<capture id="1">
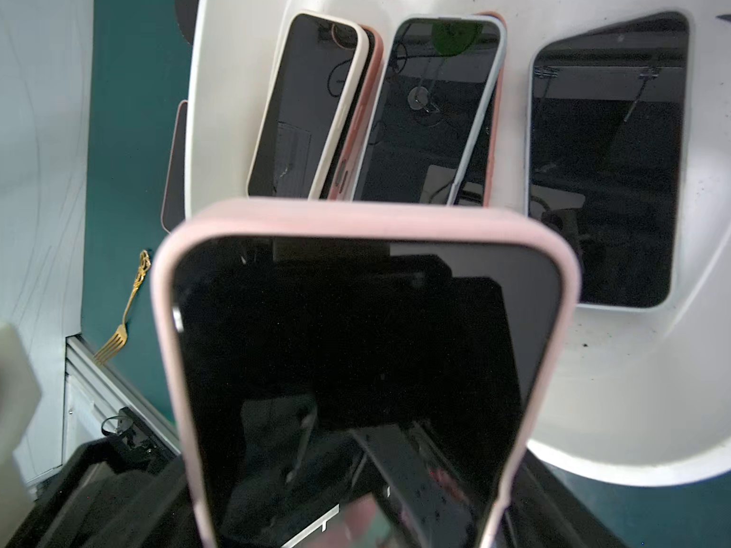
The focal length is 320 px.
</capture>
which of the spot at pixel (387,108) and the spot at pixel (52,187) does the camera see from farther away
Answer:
the spot at pixel (52,187)
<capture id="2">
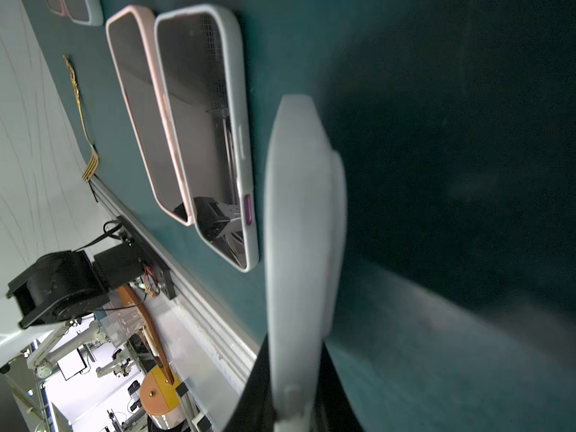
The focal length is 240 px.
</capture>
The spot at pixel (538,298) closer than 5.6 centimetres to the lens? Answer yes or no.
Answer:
no
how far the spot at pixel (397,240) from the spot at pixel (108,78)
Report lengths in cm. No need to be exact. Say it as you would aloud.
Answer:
thirty-two centimetres
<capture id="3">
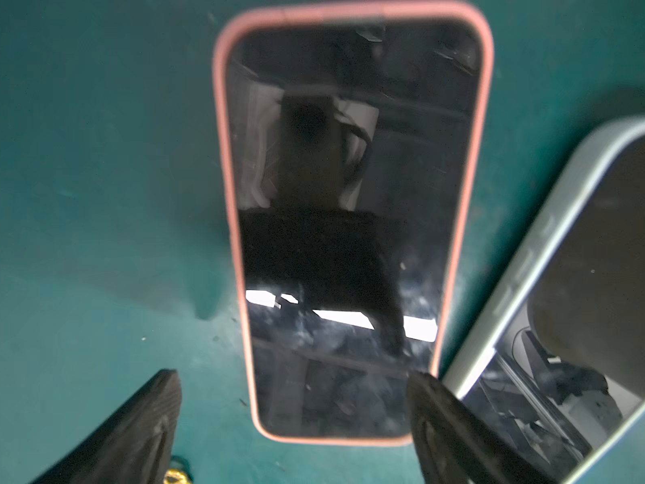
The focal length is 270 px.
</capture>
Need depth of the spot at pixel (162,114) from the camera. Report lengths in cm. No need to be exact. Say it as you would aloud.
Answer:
eight centimetres
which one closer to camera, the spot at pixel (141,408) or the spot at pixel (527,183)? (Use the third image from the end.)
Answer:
the spot at pixel (527,183)
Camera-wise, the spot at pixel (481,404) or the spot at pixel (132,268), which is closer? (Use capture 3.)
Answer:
the spot at pixel (132,268)
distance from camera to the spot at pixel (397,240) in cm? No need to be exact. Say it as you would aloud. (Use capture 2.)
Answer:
ten centimetres
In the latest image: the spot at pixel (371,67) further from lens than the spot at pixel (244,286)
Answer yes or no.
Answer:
no
